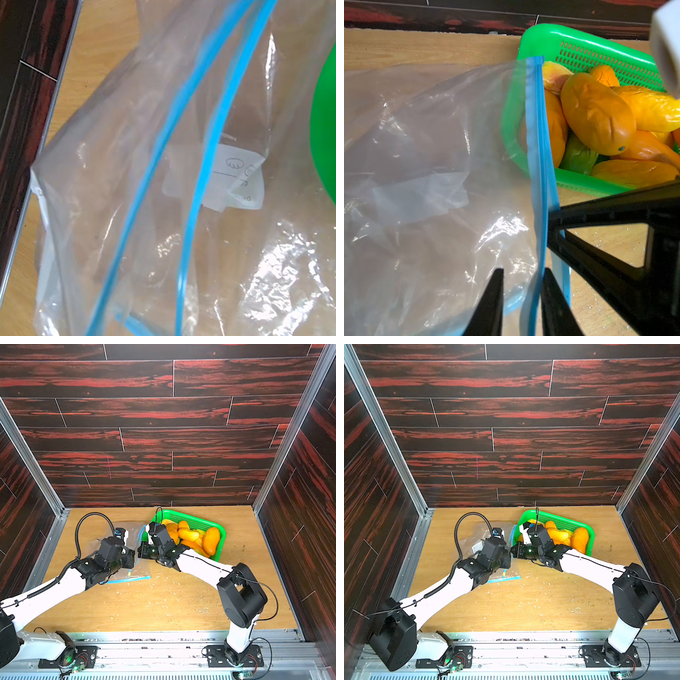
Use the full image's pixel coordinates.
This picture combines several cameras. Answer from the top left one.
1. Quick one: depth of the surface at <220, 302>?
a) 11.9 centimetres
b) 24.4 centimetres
b) 24.4 centimetres
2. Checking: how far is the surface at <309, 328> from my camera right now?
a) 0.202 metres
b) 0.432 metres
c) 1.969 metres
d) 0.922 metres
a) 0.202 metres
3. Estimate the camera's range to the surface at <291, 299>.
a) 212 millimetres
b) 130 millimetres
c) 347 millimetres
a) 212 millimetres
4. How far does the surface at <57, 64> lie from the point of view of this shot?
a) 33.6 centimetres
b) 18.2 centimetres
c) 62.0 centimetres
c) 62.0 centimetres
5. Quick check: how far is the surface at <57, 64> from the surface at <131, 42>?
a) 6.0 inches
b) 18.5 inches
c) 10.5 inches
c) 10.5 inches
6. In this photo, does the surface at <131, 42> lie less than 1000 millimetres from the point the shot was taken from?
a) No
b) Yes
b) Yes
